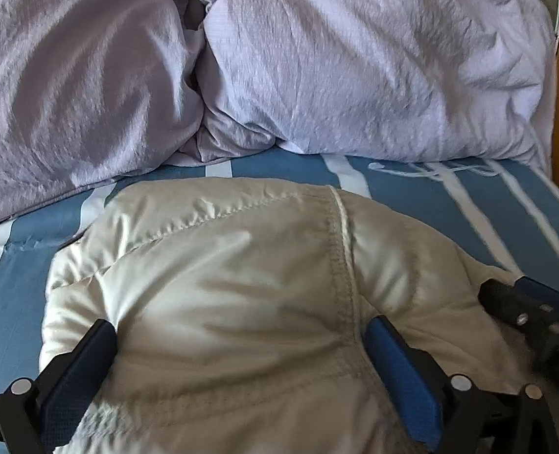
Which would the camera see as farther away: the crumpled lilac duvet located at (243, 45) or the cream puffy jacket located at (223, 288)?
The crumpled lilac duvet.
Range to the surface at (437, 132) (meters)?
0.304 meters.
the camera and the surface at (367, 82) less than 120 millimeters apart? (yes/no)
No.
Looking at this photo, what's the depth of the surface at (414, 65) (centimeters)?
25.0 centimeters.
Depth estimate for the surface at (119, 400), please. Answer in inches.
3.5 inches.
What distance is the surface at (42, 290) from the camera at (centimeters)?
19.7 centimeters.
